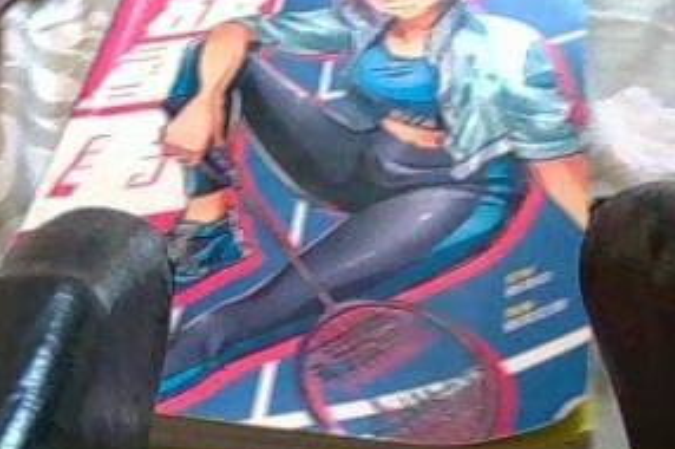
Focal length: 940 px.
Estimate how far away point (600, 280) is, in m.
0.101
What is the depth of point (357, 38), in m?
0.289
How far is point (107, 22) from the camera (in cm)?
30.9
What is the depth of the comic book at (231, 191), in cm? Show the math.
Real size ≈ 14.7 cm
Endpoints: (38, 194), (585, 186)
Size in pixels = √((585 - 38)² + (194 - 186)²) = 547 px
Depth = focal length × real size / size in pixels = 940 × 14.7 / 547 = 25.3 cm
